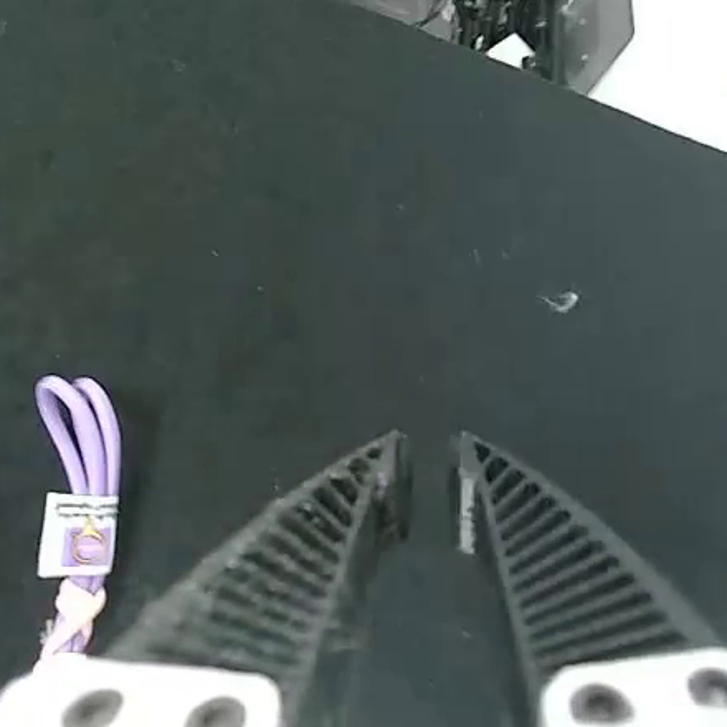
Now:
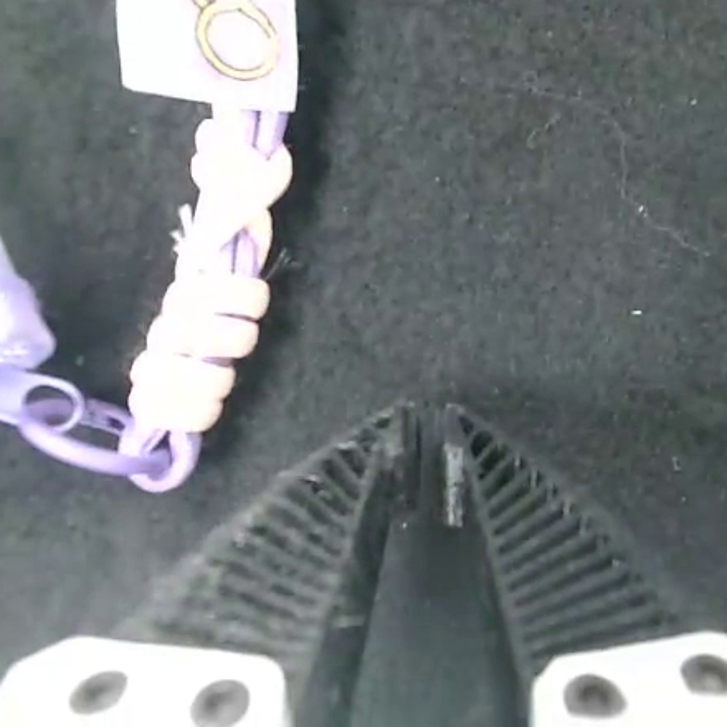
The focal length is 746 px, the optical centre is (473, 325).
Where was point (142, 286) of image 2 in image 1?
[41, 619]
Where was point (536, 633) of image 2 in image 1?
on the gripper
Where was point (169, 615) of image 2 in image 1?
on the gripper
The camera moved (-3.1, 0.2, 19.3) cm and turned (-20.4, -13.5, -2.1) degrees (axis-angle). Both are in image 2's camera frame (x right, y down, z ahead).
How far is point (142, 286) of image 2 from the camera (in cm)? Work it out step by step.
In image 1: (41, 619)
Lens distortion: small
With the camera's turn undone = (41, 619) rotated by (20.4, 13.5, 2.1) degrees = (266, 315)
Shift in x = 266 - 142 = 124 px
Pixels from centre = 266 - 473 = -207 px
Depth = (focal length * move right - pixels from centre * move ahead) / shift = (746 * (-3.1) - (-207) * 19.3) / 124 = (-2312.6 - (-3995.1)) / 124 = 1682.5 / 124 = 13.6 cm
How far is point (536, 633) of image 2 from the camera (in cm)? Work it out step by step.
In image 1: it moves with the camera, so can't triangulate
Depth by eye: about 8.5 cm
